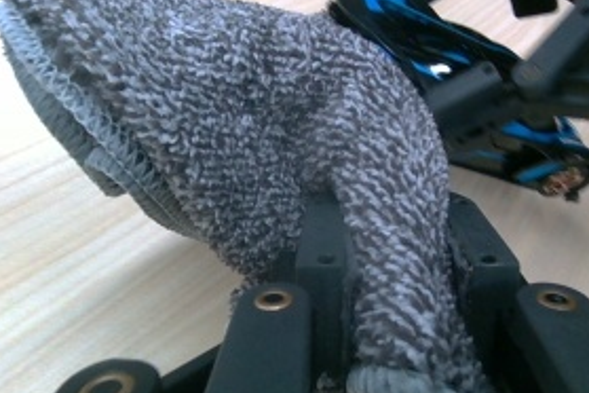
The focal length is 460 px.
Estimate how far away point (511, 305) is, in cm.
7.3
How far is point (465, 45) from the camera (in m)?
0.159
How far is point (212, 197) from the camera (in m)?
0.096
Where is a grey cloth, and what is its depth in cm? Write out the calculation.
Location: (222, 106)
Edge pixels: (214, 248), (409, 83)
Apparent size = sqrt((409 - 214)^2 + (248 - 83)^2) = 255 px
Actual size: about 5.7 cm
Distance from the camera = focal length * actual size / apparent size = 460 * 5.7 / 255 = 10.3 cm
